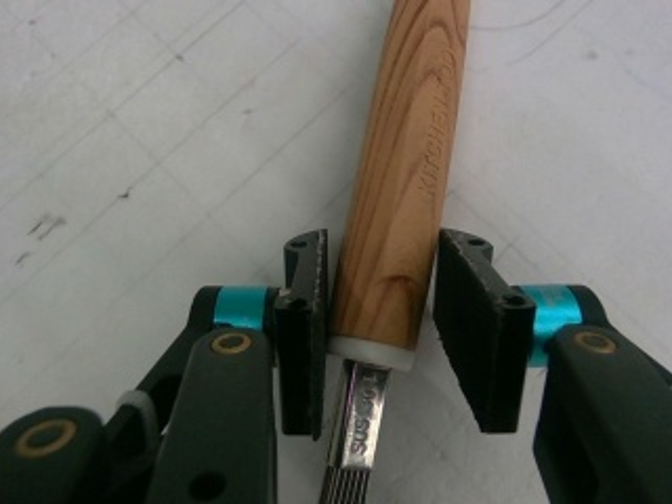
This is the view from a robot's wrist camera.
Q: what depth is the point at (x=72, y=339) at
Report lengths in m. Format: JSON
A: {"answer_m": 0.106}
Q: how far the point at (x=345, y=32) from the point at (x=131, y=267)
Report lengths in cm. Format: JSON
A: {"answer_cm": 8.2}
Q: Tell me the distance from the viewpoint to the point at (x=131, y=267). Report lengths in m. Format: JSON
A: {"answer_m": 0.109}
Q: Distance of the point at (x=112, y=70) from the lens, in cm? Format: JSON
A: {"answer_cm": 11.9}
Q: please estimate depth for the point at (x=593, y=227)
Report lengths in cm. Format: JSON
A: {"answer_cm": 11.2}
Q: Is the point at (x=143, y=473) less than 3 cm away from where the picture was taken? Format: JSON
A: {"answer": false}
